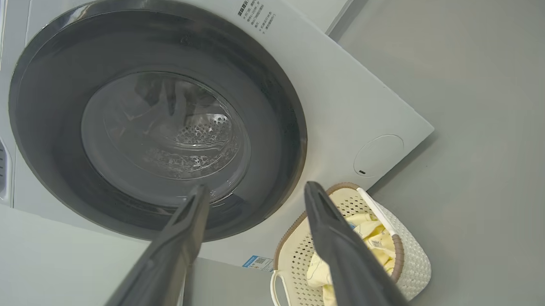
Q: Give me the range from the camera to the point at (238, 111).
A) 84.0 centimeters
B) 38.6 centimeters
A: B
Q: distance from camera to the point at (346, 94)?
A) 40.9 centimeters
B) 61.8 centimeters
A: A
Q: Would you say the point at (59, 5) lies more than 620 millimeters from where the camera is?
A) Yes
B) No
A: B
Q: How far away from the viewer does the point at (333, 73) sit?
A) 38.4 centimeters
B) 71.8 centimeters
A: A
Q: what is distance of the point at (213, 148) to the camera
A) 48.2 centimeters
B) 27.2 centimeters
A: A
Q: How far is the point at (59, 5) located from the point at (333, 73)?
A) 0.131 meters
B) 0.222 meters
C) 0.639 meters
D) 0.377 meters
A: D
